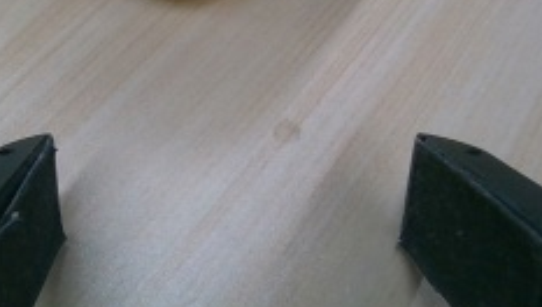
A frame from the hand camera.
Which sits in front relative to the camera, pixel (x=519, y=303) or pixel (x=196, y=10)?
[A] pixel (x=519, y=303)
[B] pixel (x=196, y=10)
[A]
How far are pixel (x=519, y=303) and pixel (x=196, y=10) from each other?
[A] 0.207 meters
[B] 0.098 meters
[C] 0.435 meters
[B]
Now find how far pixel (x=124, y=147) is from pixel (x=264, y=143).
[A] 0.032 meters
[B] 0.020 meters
[A]
